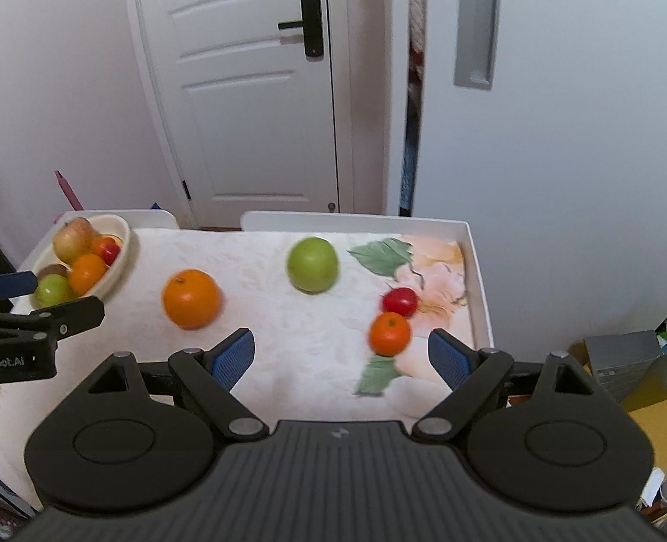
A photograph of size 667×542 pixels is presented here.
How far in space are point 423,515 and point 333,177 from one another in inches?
52.59

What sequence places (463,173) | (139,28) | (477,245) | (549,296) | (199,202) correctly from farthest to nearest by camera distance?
(199,202) → (139,28) → (549,296) → (477,245) → (463,173)

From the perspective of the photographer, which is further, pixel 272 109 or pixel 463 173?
pixel 272 109

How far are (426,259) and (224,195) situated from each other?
1315 millimetres

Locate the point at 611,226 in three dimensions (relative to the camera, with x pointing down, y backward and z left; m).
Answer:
(-0.069, -0.380, -0.461)

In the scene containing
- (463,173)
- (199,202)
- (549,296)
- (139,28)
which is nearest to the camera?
(463,173)

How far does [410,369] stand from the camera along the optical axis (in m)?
0.266

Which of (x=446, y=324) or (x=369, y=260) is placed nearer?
(x=446, y=324)

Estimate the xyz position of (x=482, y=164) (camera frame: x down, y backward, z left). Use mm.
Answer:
(-134, -360, -188)

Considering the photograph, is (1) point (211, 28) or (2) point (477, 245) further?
(1) point (211, 28)

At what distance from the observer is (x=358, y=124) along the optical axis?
110.7cm

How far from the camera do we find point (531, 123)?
0.998ft

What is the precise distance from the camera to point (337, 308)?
0.318 m

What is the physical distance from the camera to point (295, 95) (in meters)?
1.049

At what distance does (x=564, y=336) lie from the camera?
617 mm

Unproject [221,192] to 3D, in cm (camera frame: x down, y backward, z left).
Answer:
(-37.2, -143.5, 53.5)

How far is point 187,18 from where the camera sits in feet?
2.721

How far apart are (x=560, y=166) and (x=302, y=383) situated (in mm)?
412

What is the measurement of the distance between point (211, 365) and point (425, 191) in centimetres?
37.2

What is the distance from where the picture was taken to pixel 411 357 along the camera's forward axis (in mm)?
274

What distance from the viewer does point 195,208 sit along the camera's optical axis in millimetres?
1530

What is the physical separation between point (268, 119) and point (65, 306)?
3.877 ft

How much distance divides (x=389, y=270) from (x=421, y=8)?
0.291m
